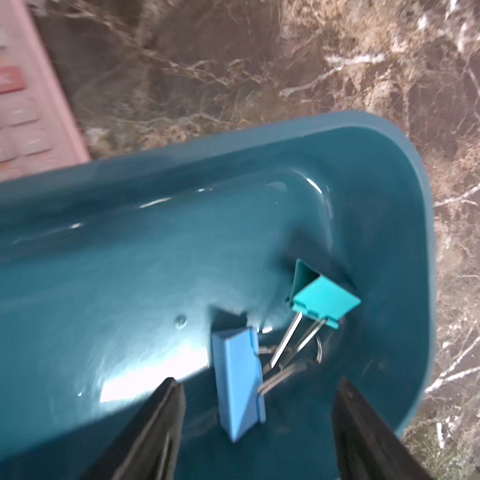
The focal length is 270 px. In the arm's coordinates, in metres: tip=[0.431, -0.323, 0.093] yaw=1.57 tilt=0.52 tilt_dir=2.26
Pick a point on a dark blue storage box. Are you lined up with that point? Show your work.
Dark blue storage box: pixel (418, 207)
Where the gripper would land: (208, 314)
Gap right in the image ≈ 0.080 m
Gap up in the image ≈ 0.060 m
Image right, in the arm's axes = (cos(yaw), sin(yaw)) = (cos(1.57), sin(1.57)) = (0.001, 1.000)
Image up, in the arm's axes = (-sin(yaw), cos(yaw)) = (-1.000, 0.001)
Move = gap right × image right + gap up × image up = 0.080 × (0.001, 1.000) + 0.060 × (-1.000, 0.001) = (-0.060, 0.080) m
New position = tip + move = (0.431, -0.323) + (-0.060, 0.080) = (0.371, -0.243) m
Distance to move = √((-0.060)² + 0.080²) = 0.100 m
Lined up (within 0.02 m)? 0.100 ≥ 0.02, so no
